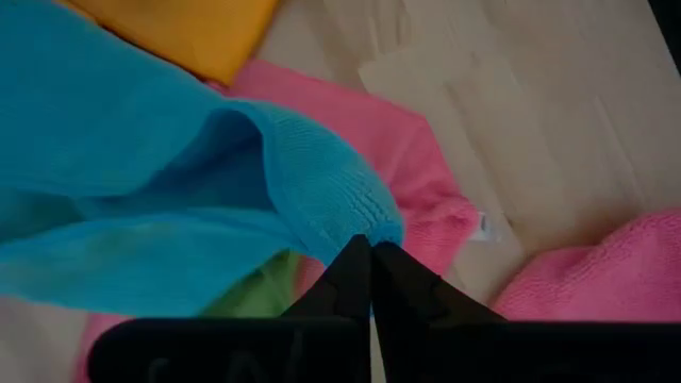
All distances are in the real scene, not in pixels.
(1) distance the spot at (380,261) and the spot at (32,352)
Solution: Roughly 0.254 metres.
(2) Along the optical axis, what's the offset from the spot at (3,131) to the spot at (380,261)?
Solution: Roughly -0.061 metres.
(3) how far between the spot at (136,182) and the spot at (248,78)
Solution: Roughly 0.095 metres.
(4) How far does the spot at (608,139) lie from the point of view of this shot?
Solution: Roughly 0.235 metres.
